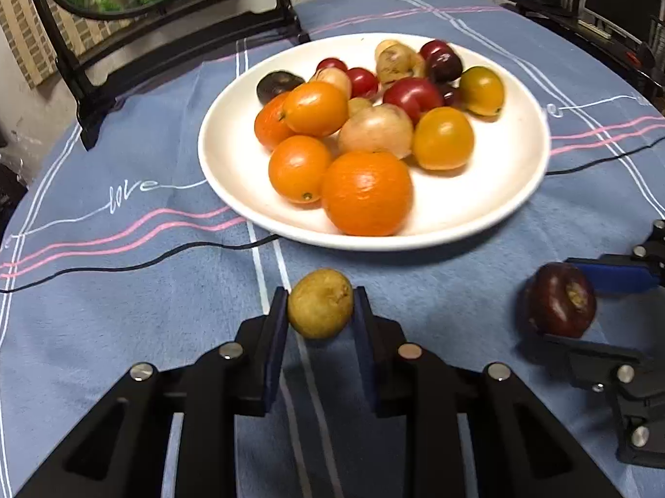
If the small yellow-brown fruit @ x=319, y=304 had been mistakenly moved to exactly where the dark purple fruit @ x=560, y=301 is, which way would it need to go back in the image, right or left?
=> left
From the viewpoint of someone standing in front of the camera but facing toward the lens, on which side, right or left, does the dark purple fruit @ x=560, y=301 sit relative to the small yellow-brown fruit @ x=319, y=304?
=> left
